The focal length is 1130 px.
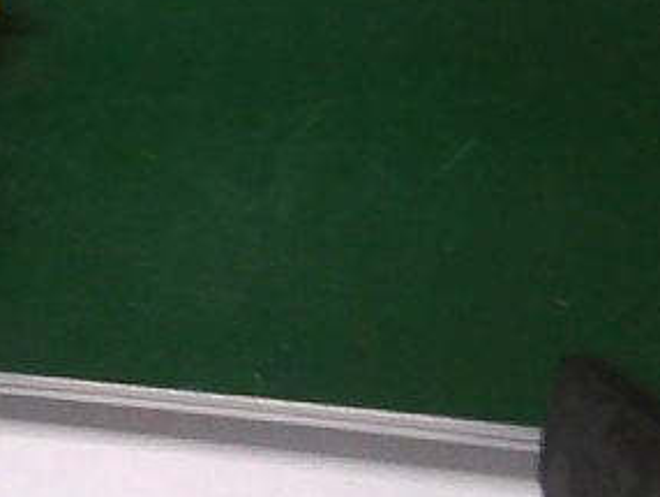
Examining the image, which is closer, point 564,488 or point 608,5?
point 564,488

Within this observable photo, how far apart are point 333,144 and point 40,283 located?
8.0 centimetres

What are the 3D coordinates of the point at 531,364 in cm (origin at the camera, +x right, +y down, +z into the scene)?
(4.3, 2.4, 25.7)

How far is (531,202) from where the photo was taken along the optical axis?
0.880ft

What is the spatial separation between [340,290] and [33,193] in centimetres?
8.4

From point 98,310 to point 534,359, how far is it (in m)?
0.10

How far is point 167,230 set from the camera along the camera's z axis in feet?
0.91

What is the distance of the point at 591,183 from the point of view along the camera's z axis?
0.27 m

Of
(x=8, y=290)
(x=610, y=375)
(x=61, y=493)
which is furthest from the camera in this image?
(x=61, y=493)

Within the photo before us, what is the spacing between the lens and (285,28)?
0.29 meters

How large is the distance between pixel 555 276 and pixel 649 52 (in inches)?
2.35

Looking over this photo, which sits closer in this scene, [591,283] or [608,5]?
[591,283]

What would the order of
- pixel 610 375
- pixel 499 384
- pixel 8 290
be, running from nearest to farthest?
pixel 610 375 < pixel 499 384 < pixel 8 290

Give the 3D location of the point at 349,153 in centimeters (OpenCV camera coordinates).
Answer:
(0.5, -2.3, 27.8)

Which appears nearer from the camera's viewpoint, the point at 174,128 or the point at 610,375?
the point at 610,375

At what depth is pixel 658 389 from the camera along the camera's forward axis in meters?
0.25

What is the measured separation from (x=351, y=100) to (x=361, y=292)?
49mm

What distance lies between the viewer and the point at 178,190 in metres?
0.28

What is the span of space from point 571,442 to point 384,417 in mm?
150

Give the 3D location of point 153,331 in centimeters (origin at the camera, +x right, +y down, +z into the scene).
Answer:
(-4.2, 2.0, 26.9)

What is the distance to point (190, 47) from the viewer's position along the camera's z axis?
0.962 ft

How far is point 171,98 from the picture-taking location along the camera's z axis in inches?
11.38

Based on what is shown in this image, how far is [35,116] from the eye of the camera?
29.3 centimetres
